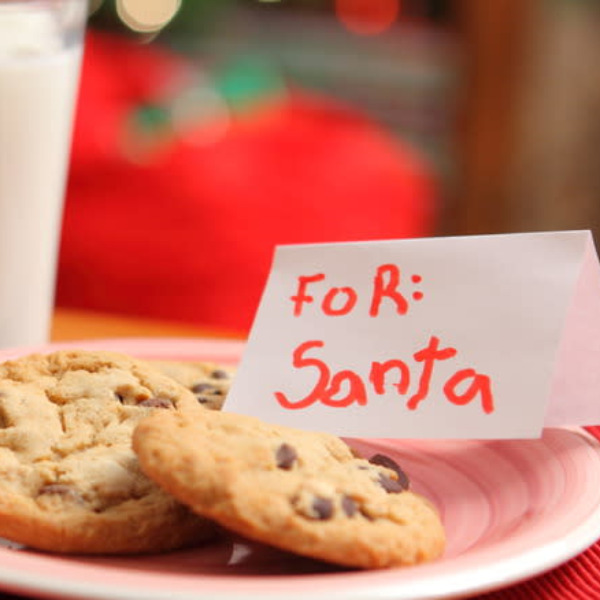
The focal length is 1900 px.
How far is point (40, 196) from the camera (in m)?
0.626
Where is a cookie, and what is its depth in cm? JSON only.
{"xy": [289, 488], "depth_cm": 43.9}
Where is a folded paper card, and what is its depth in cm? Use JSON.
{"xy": [437, 339], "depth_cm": 51.3}
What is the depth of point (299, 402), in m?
0.518
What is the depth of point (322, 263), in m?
0.530
